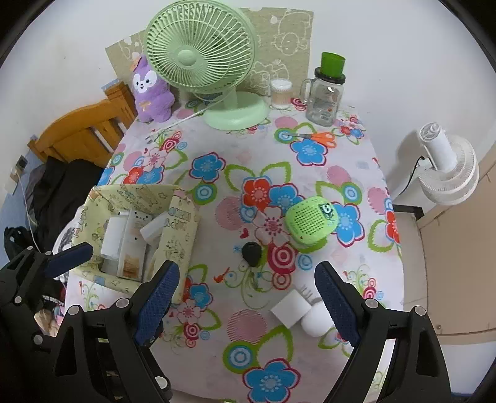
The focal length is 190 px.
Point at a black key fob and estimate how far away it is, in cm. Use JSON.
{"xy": [252, 253], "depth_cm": 29.4}
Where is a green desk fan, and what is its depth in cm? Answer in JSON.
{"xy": [201, 59], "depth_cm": 23.3}
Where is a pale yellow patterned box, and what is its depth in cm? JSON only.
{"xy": [183, 229], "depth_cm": 26.1}
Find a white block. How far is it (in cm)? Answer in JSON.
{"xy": [291, 308], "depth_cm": 23.4}
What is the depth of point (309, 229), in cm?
30.0
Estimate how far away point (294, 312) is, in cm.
23.2
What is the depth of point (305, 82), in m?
0.371
